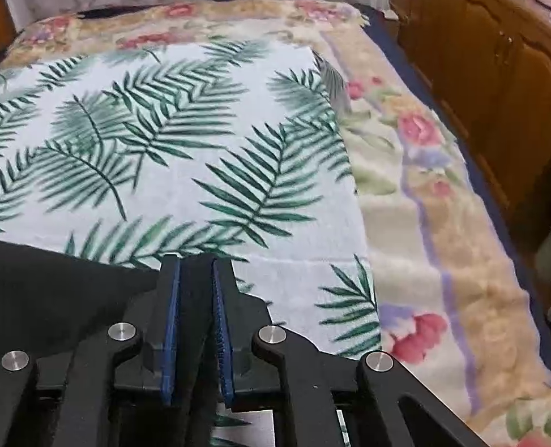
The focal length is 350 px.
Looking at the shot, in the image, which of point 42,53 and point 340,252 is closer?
point 340,252

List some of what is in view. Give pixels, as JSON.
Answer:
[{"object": "wooden cabinet", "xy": [488, 54]}]

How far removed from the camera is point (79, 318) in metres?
0.128

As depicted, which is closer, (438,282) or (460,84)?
(438,282)

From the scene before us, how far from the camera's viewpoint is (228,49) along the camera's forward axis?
1.102ft

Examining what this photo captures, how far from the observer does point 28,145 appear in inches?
9.34

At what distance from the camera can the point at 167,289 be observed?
0.327ft

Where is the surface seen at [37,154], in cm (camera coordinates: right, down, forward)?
(-19.1, -5.2, 23.0)

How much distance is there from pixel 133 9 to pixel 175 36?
37.8 centimetres

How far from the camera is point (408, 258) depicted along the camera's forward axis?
496 millimetres

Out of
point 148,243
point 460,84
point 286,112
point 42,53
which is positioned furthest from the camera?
point 460,84

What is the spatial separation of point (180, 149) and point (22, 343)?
167 mm

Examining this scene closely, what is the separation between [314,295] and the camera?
0.571ft

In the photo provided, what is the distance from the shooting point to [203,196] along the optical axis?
210 millimetres

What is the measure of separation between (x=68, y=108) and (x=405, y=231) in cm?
48.6

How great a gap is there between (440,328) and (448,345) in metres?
0.028

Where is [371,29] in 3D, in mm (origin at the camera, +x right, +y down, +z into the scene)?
(376, -663, 1074)

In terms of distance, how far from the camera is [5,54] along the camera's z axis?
2.994 ft
